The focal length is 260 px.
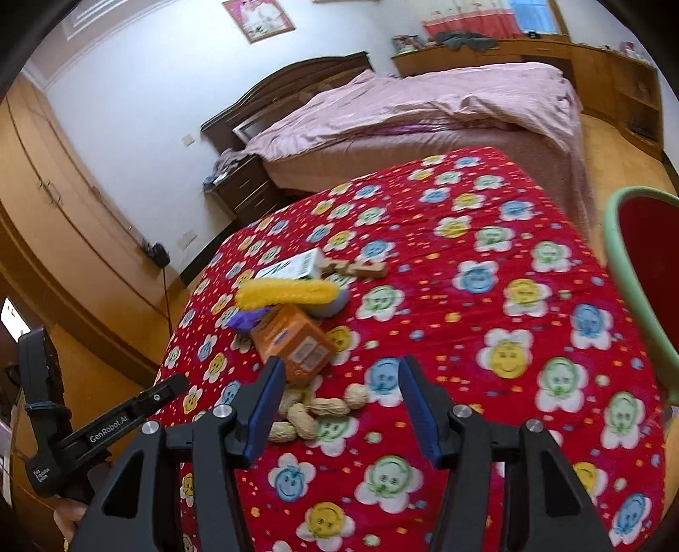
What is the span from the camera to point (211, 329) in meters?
0.323

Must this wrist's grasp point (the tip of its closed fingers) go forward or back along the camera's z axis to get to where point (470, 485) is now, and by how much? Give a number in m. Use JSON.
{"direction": "back", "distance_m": 0.084}

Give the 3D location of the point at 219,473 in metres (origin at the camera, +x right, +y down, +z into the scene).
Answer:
(-0.031, 0.045, 0.049)

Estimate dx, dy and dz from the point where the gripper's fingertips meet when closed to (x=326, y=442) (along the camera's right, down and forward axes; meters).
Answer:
(-0.011, 0.067, 0.033)

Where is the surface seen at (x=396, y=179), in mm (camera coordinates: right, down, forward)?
(84, -175, 361)

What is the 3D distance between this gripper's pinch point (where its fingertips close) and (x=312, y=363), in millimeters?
71

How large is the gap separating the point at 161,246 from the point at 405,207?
1716 mm

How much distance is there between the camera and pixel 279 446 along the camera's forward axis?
0.175m

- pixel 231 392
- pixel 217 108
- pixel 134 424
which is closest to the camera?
pixel 134 424

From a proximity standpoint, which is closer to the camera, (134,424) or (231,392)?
(134,424)

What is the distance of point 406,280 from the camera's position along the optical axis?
0.229m

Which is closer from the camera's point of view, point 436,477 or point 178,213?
point 436,477

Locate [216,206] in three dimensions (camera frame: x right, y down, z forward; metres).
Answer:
(-1.042, -0.741, 1.910)

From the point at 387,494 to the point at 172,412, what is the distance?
0.906 ft

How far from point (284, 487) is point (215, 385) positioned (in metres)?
0.147

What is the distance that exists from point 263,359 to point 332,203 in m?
0.291

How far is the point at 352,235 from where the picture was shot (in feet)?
1.024

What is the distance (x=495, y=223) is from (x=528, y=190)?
0.253 feet

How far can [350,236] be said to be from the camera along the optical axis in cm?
31.3

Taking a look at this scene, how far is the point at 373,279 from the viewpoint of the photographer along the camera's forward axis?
0.812 ft

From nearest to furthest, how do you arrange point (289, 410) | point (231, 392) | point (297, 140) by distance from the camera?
point (289, 410) → point (231, 392) → point (297, 140)

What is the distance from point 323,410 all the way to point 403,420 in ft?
0.187

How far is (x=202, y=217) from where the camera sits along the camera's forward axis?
187.2cm

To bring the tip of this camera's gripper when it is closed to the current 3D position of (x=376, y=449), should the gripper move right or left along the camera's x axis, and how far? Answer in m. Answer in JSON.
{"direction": "right", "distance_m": 0.022}

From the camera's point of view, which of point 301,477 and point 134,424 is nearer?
point 134,424

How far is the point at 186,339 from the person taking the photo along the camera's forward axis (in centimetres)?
34.2

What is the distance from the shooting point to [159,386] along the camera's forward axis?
0.164 meters
